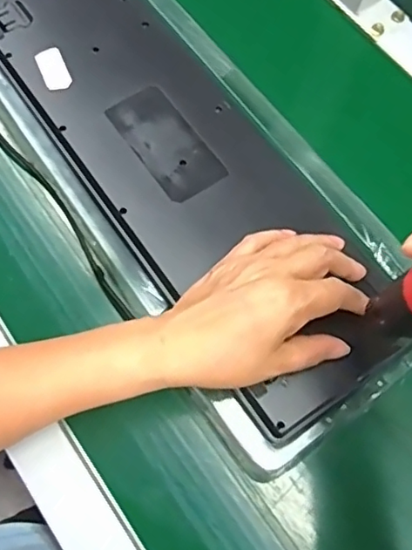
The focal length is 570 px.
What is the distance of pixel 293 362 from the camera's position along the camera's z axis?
1.179 ft

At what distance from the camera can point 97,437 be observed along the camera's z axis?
39.7 centimetres

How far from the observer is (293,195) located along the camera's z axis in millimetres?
436

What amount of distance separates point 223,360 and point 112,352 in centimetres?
6.5

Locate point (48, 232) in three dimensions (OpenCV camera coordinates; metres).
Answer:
(-0.132, -0.036, 0.465)

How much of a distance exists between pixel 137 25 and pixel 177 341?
0.29 metres

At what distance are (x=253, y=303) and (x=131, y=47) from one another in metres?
0.26

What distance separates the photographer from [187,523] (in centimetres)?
39.1

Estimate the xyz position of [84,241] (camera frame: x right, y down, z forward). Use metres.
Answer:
(-0.095, -0.026, 0.437)

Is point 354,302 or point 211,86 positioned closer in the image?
point 354,302

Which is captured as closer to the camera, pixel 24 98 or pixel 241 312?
pixel 241 312

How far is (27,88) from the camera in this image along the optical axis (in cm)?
44.6

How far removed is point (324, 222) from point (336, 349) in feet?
0.33

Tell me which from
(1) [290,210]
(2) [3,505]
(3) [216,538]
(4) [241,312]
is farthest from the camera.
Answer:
(2) [3,505]

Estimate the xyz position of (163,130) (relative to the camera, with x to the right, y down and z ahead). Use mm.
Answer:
(-34, -113, 441)

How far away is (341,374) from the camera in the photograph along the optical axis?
0.39 metres

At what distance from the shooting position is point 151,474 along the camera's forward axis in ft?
1.30

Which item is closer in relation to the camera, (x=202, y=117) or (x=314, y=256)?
(x=314, y=256)

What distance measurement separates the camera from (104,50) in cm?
46.4

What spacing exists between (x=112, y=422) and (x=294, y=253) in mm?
170

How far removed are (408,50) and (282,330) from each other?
1.053 ft

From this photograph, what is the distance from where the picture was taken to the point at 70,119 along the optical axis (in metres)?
0.43

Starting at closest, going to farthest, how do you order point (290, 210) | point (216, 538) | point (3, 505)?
point (216, 538) < point (290, 210) < point (3, 505)
